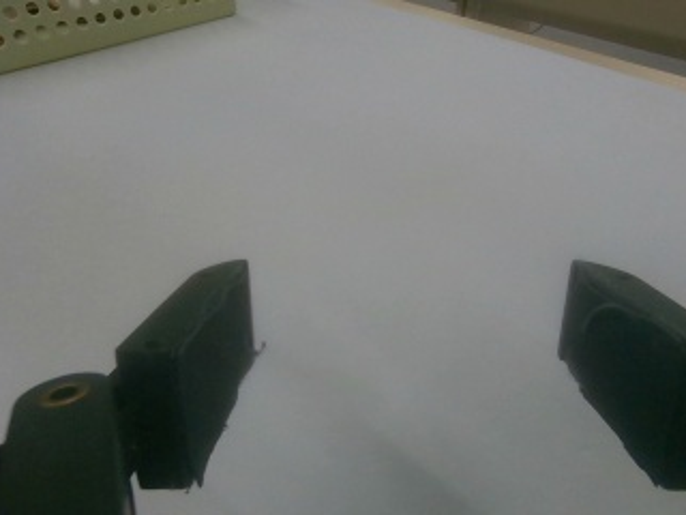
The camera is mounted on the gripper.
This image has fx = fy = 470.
### How much distance separates the camera from the basket at (52, 33)? I need it in centimeters.
36.3

### How much distance separates the camera from the point at (346, 48)? I need it in centimeters.
40.2

### How much distance separates the camera from the point at (404, 187)? I need it in centimeters.
24.9

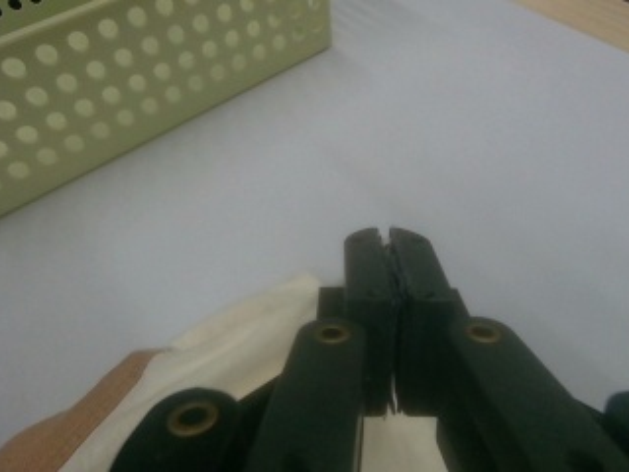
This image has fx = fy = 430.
### How much distance separates the camera from the cream cloth at (234, 319)? I need it in centimeters.
19.1

### How much distance separates the camera from the point at (508, 252)? I need it in centimeters.
19.1

### How much distance separates the camera from the point at (183, 248)? I need it in centimeters.
21.9

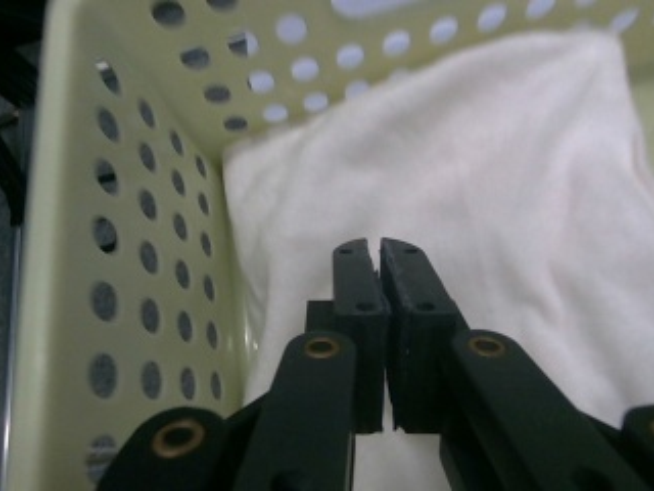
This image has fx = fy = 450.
### How much distance separates the camera from the cloth at (520, 236)? I need it in centimeters.
12.7

### How much distance separates the camera from the point at (554, 373)? I need it in centimeters.
11.9

### How much distance separates the camera from the basket wall at (142, 256)? I need it in centimeters.
11.0

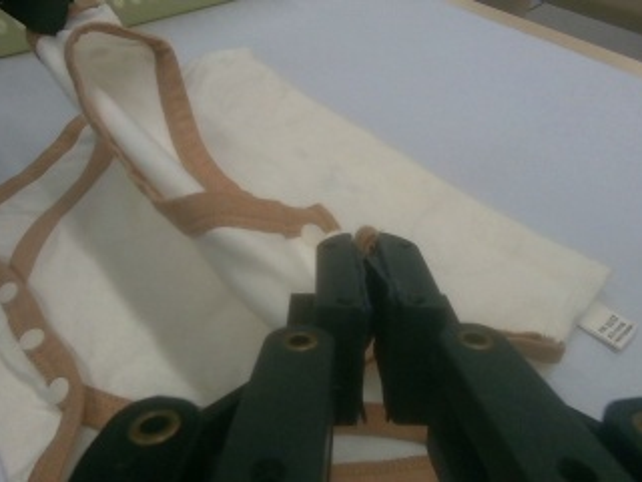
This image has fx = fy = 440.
### How much distance separates the camera from the point at (628, 93)? I need it in centimeters.
34.8

### How much distance separates the camera from the bodysuit at (301, 141)? I need it in centimeters.
27.6

### How much distance separates the camera from the small white label at (608, 328)? I need it in centimeters.
19.3

